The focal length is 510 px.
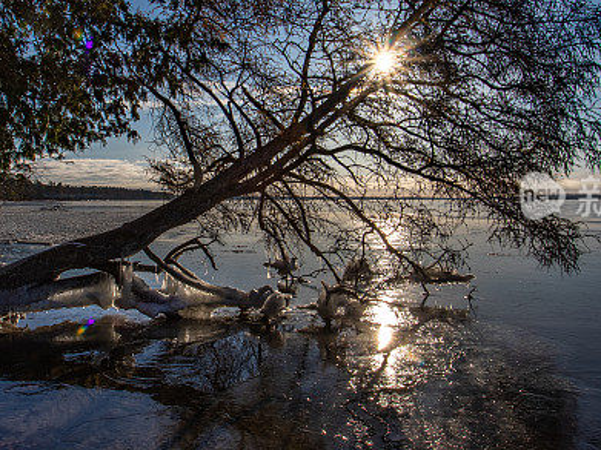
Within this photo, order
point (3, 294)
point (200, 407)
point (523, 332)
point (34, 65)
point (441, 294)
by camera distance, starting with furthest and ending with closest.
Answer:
point (441, 294) > point (523, 332) > point (3, 294) > point (200, 407) > point (34, 65)

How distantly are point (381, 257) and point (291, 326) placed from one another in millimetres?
13492

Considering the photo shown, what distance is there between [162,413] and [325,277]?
1394 centimetres

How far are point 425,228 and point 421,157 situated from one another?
4.20 feet

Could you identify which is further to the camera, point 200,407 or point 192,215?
point 192,215

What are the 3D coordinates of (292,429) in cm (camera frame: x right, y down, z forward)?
(-14, 248, 637)

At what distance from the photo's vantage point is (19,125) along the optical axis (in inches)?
209

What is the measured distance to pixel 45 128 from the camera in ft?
17.9

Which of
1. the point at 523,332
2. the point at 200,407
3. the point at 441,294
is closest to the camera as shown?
the point at 200,407

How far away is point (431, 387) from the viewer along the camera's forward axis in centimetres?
839

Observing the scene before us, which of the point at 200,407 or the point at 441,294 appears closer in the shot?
the point at 200,407

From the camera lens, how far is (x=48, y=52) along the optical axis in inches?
198

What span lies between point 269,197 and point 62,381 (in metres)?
5.16

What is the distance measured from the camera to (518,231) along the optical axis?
28.3 feet

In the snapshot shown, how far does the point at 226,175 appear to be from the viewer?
29.9ft

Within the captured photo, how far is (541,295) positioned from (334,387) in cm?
1139

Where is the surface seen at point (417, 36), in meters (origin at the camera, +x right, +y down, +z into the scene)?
(1.98, -3.31, 8.89)

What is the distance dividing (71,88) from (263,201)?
557 cm

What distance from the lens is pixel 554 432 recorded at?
7.09 metres

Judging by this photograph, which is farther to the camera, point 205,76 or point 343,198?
point 343,198

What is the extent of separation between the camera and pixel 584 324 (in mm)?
13475

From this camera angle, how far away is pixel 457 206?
911 centimetres

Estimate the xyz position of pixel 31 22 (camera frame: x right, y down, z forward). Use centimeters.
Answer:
(-273, -206, 473)
